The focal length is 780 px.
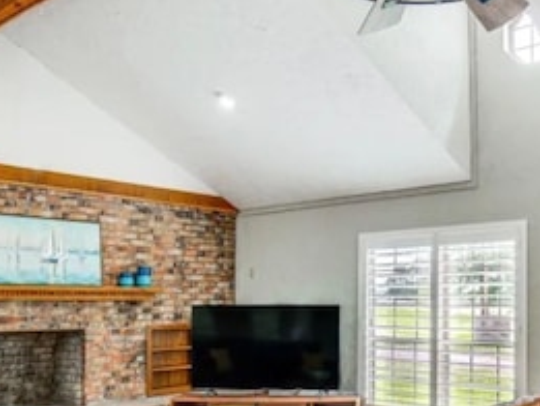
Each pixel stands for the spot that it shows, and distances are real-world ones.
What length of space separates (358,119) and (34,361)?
12.9ft

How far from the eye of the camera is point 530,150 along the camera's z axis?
6.22 meters

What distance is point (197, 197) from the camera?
861 cm

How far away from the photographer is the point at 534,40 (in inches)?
251

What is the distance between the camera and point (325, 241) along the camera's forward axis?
801 centimetres

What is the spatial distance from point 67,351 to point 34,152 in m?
1.89

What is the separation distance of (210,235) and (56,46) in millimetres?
2585

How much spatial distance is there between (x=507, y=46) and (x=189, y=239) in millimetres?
3930

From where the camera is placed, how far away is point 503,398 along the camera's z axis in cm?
614

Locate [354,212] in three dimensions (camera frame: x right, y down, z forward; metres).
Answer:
(0.86, 0.10, 7.76)

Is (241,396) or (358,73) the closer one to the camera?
(358,73)

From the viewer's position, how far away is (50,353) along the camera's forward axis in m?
7.89

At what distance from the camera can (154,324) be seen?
811cm

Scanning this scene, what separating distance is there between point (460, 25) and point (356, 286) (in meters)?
2.66

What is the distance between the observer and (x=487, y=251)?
6458 millimetres

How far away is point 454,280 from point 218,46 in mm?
2762

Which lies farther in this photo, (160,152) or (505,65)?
(160,152)

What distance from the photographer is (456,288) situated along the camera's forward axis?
6.66 m

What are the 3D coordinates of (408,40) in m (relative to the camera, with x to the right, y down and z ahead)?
(1.09, -1.25, 6.07)

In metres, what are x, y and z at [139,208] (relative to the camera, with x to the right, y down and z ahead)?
(-1.27, 0.07, 8.14)

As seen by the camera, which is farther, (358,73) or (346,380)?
(346,380)
